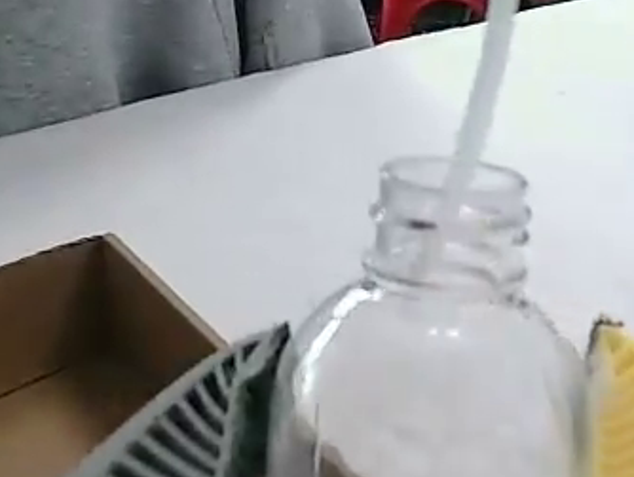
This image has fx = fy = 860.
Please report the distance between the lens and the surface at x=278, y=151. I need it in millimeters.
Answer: 481 millimeters.
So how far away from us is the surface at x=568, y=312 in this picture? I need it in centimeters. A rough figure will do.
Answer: 36 centimeters.
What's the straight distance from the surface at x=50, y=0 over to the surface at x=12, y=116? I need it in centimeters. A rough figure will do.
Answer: 7 centimeters.
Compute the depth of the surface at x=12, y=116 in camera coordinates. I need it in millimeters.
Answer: 494 millimeters.
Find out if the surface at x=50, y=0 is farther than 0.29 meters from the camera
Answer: Yep.
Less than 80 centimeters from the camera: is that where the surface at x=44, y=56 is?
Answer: Yep.
